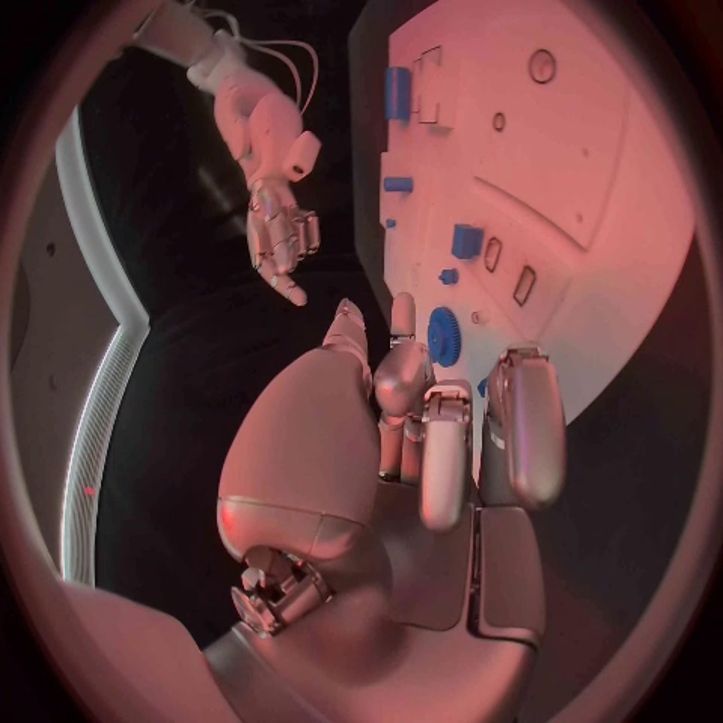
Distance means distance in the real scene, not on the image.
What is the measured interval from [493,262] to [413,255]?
15.7cm

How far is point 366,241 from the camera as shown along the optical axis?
51.9cm

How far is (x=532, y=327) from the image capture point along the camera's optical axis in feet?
0.382

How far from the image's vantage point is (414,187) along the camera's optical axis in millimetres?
223

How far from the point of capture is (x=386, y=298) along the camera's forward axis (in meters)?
0.450

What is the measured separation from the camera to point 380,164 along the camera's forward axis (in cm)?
31.6

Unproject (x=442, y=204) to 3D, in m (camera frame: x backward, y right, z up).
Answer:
(-0.187, 0.082, 0.138)

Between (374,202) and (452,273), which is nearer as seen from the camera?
(452,273)

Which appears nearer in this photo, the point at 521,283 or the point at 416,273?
the point at 521,283

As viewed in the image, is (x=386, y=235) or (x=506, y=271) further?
(x=386, y=235)

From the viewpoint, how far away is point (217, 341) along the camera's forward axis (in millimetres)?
787

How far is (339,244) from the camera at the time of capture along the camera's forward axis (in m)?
0.938

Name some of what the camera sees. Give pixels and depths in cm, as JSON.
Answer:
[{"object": "blue gear", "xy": [445, 333], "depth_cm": 22.5}]

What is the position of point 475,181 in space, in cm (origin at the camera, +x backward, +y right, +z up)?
(-13.5, 9.4, 12.6)

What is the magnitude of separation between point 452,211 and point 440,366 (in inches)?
6.11

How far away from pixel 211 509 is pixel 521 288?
0.768 metres

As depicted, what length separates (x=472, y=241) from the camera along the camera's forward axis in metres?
0.144

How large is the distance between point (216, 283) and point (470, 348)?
4.596ft
